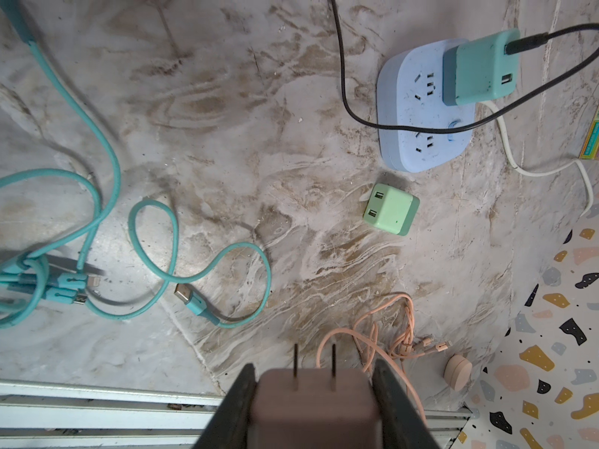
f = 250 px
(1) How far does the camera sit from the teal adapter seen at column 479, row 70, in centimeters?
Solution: Approximately 18.9 cm
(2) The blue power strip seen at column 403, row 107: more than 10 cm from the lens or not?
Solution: Yep
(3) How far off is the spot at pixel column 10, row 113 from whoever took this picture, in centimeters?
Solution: Approximately 15.1 cm
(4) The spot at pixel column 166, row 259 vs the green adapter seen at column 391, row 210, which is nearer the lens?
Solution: The spot at pixel column 166, row 259
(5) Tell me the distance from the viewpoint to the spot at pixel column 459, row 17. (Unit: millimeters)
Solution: Approximately 243 mm
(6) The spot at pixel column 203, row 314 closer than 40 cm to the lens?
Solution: Yep
